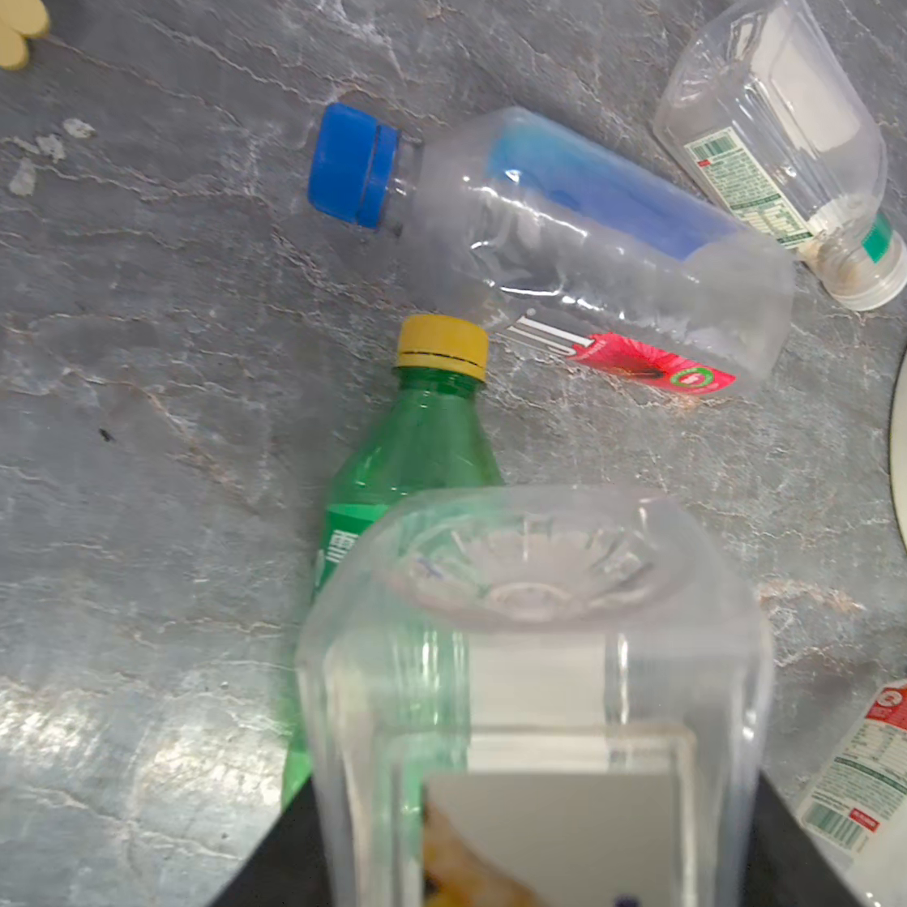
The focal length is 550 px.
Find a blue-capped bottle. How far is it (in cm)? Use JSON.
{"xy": [559, 248], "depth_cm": 17.3}
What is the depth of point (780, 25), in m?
0.21
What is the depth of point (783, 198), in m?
0.25
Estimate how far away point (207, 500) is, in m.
0.18
